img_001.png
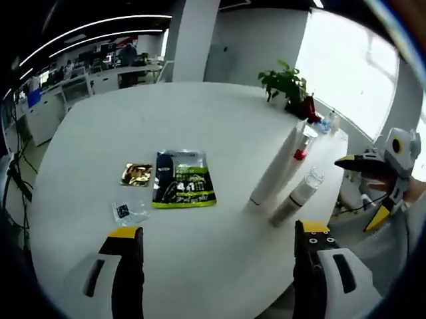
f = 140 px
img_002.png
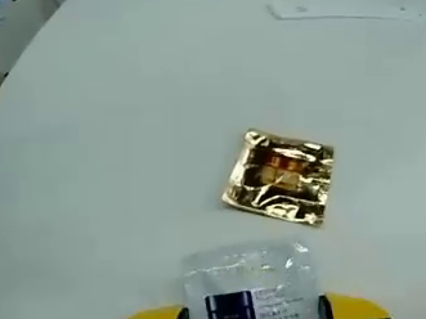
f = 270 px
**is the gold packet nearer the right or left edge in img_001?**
left

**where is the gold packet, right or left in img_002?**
right

